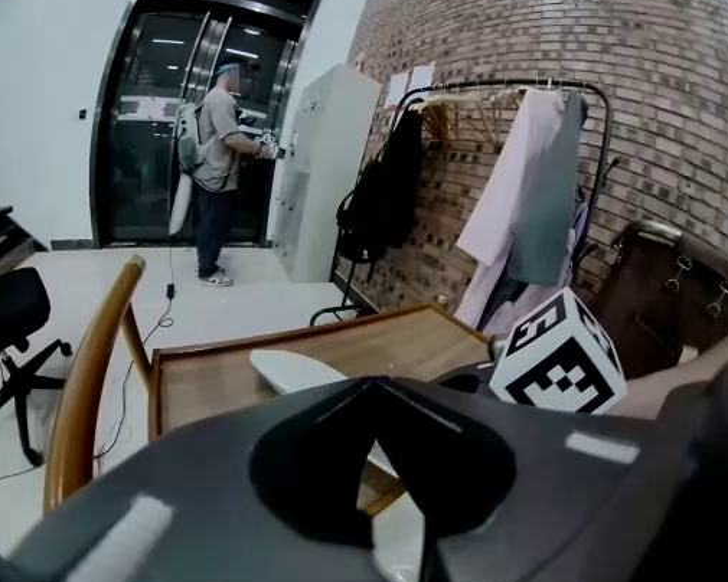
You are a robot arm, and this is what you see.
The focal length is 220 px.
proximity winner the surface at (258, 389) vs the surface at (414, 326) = surface at (258, 389)
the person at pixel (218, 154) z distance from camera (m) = 1.05
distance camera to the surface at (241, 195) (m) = 2.05
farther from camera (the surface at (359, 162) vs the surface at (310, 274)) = surface at (310, 274)
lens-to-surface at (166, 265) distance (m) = 1.56
